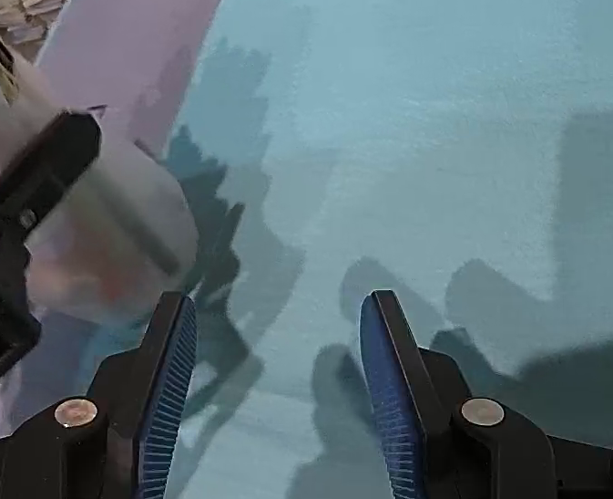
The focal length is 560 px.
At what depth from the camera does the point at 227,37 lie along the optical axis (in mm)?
269

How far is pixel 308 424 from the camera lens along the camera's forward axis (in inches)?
7.06

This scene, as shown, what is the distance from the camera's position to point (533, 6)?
7.51 inches

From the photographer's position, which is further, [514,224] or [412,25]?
[412,25]

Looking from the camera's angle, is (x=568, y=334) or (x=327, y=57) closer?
(x=568, y=334)

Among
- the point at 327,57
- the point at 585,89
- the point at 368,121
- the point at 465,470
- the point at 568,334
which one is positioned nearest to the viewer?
the point at 465,470

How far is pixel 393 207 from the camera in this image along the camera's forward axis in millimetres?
194

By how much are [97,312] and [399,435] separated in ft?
0.47

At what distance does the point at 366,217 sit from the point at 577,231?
7.3 centimetres

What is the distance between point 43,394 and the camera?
0.784ft

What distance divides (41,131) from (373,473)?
14.2 cm

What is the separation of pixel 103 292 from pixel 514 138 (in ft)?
0.50

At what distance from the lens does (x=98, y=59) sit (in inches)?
12.73

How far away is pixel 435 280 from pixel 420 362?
0.08 m

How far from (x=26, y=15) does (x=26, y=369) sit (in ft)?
4.88

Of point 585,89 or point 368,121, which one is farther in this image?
point 368,121

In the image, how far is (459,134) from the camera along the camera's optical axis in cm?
19.0

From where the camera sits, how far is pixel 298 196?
215 mm

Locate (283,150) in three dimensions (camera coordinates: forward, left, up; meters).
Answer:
(0.226, 0.009, 0.040)

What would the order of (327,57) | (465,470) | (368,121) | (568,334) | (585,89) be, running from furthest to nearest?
(327,57) → (368,121) → (585,89) → (568,334) → (465,470)

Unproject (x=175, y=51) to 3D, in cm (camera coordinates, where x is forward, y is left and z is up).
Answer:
(28.6, 7.2, 10.6)

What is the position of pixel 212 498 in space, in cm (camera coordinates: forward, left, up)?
(18.4, 3.2, -8.9)

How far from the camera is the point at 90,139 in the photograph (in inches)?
6.11
